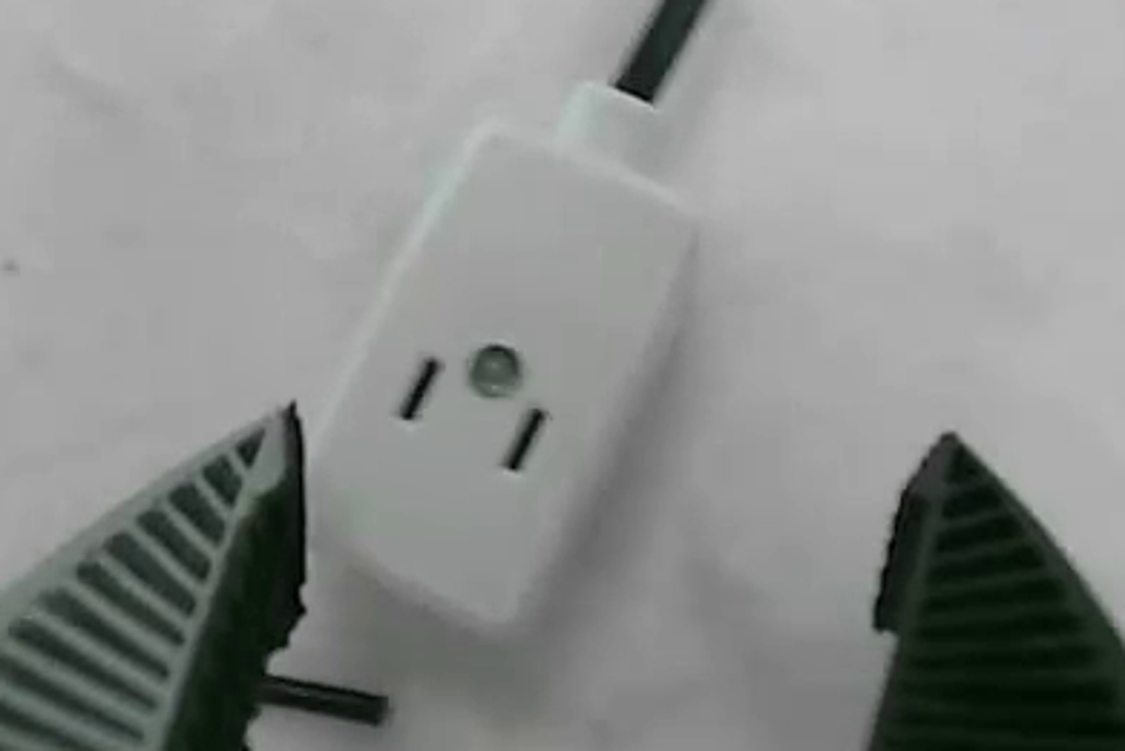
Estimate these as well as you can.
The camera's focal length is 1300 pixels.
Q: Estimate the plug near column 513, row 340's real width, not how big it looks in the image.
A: 0.029 m.
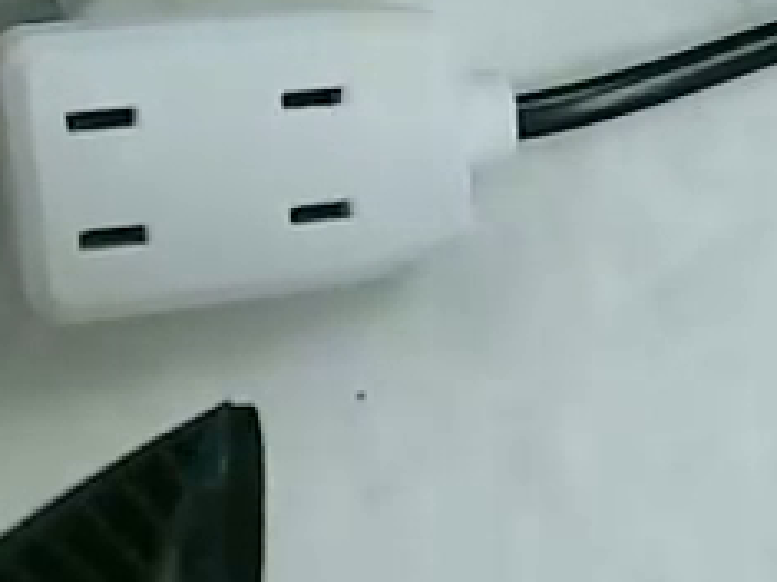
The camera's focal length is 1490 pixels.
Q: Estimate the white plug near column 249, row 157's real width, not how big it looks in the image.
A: 0.030 m.
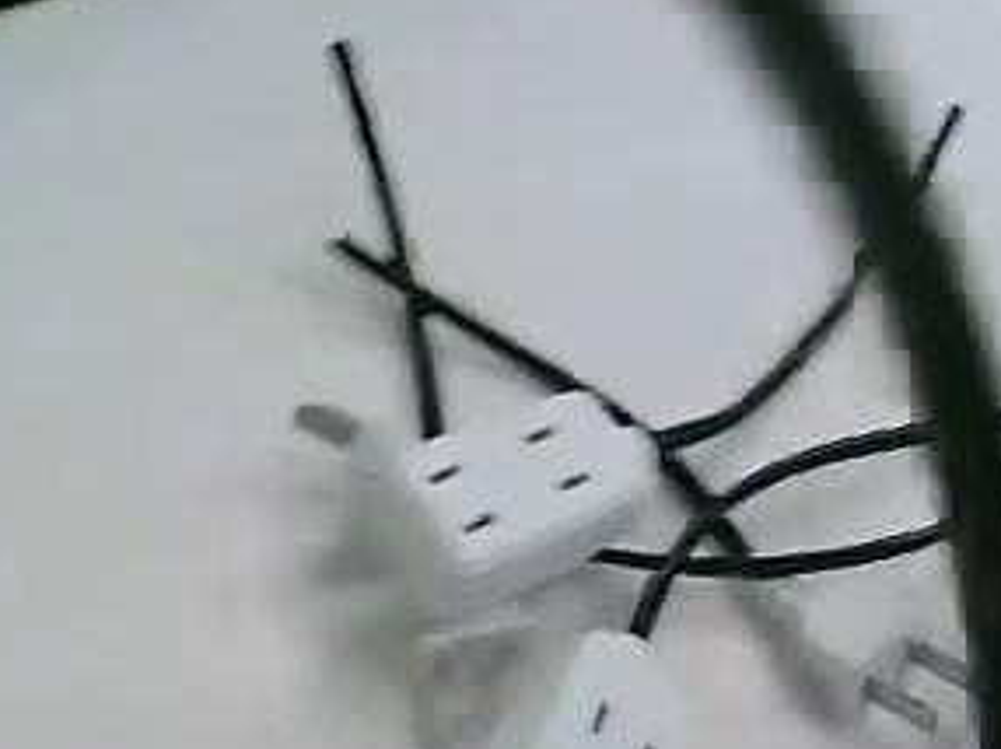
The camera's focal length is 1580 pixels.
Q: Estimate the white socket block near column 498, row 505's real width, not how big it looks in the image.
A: 0.032 m.
